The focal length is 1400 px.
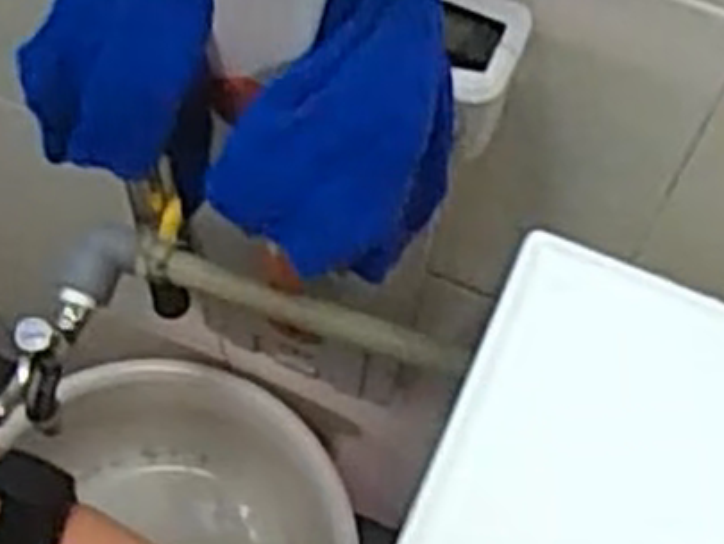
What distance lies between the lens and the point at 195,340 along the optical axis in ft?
3.71

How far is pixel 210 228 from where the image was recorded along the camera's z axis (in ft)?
2.71

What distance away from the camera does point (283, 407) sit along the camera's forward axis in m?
1.19

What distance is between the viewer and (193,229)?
834 millimetres

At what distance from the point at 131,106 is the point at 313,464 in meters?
0.69

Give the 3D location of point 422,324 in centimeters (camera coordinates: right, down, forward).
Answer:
(3.5, 3.0, 81.9)

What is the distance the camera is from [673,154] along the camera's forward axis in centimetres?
58.9

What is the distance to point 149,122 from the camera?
53.7 centimetres

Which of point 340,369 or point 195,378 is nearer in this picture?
point 340,369

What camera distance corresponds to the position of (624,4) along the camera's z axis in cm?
51.0

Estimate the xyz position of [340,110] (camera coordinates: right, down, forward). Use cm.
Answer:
(-0.7, -5.6, 48.4)

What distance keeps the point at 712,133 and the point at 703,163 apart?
27 millimetres

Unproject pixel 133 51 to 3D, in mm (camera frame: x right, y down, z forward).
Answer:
(-86, -83, 523)

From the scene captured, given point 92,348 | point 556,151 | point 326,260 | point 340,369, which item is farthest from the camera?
point 92,348

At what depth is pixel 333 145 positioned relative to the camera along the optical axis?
1.632 feet

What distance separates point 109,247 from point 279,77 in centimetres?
37.4

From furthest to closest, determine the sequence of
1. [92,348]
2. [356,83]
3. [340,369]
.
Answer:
1. [92,348]
2. [340,369]
3. [356,83]

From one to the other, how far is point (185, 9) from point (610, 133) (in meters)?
0.19

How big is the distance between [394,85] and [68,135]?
0.15 metres

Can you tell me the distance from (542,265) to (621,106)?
0.10 m

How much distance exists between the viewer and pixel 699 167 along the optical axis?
0.59 metres

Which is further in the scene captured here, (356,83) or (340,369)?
(340,369)

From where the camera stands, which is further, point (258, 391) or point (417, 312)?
point (258, 391)
